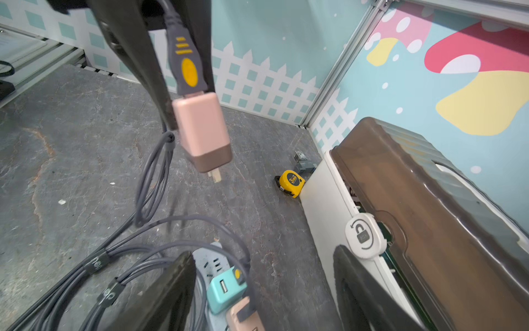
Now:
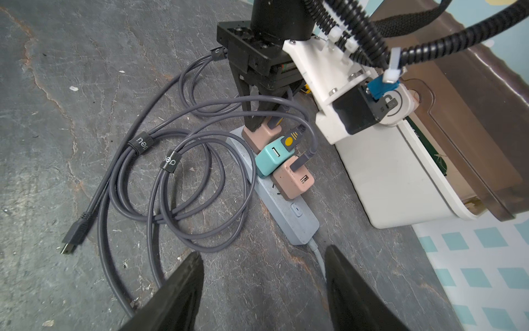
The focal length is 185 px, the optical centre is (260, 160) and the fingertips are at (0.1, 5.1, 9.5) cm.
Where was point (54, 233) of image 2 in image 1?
out of view
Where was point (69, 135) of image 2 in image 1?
[32, 252]
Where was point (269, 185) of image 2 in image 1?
[221, 326]
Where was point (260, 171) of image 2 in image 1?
[210, 306]
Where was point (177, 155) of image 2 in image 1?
[119, 287]
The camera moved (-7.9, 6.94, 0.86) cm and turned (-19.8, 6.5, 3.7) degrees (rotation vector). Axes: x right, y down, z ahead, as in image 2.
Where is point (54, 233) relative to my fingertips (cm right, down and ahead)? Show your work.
Same point in image 1: out of view, so can't triangulate
Depth: about 16.7 cm
Right of the camera: about -18.6 cm
Down from the camera: about 6.2 cm
Offset = (right, down, depth) - fingertips = (-18.6, 6.2, 16.7) - (0.1, 5.1, 9.5) = (-18.7, 1.1, 7.2) cm
Is that point where the fingertips would close? no
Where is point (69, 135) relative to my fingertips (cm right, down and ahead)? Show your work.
Same point in image 1: (32, 252)
Lens distortion: small, but non-square pixels can throw off triangulation
Depth: about 20.3 cm
Right of the camera: about -21.0 cm
Down from the camera: about -2.5 cm
Offset = (right, down, depth) - fingertips = (-21.0, -2.5, 20.3) - (0.1, 5.1, 9.5) = (-21.1, -7.6, 10.8) cm
Is that point where the fingertips would close? no
